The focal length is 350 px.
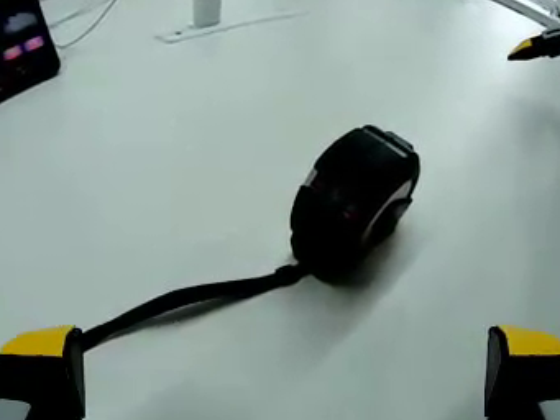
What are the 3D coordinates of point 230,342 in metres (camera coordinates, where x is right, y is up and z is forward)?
(-0.029, -0.076, 0.189)

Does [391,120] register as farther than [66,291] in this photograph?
Yes

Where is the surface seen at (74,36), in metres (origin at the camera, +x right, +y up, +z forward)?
(-0.367, 0.291, 0.476)

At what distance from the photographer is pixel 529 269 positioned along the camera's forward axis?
242 mm

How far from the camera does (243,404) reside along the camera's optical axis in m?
0.165

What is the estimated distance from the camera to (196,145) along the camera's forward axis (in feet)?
1.004

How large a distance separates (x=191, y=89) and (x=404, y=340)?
0.332 metres

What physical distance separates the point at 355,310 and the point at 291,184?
0.119m

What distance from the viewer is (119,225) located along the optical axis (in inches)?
9.34

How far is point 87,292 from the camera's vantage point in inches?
7.80

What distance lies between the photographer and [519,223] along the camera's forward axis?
10.89 inches

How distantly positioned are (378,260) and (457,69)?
45.7 cm

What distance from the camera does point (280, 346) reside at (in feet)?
0.623

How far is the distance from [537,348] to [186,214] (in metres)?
0.231

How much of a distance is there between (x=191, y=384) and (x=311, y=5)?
2.454 feet

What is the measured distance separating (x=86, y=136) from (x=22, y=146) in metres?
0.077

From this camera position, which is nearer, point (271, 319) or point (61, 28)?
point (271, 319)

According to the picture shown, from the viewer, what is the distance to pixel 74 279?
0.203 m

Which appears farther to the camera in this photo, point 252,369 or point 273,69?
point 273,69

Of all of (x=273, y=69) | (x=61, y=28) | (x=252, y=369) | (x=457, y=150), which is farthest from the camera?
(x=61, y=28)

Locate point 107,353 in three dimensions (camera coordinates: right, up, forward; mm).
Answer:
(-100, -85, 172)

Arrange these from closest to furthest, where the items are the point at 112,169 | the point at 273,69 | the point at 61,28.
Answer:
1. the point at 112,169
2. the point at 273,69
3. the point at 61,28

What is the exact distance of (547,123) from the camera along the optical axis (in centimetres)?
43.3
